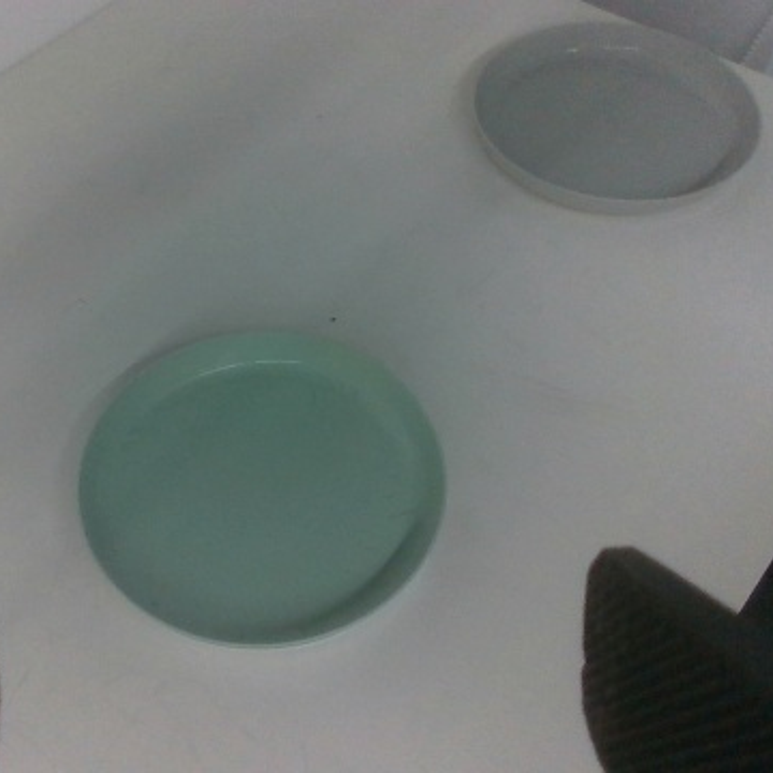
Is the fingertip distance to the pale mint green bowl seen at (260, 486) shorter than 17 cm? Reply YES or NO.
NO

